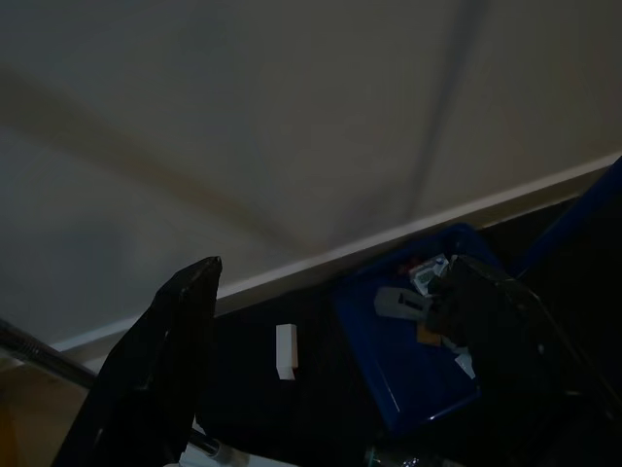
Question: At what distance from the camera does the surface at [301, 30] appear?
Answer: Around 30.9 centimeters.

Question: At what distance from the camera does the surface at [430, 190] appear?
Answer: Around 59.4 centimeters.

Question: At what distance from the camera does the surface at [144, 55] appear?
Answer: Around 28.7 centimeters.

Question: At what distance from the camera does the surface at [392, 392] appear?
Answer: Around 65.2 centimeters.

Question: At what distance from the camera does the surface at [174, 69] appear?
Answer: Around 30.3 centimeters.

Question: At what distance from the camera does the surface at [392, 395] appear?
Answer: Around 65.0 centimeters.

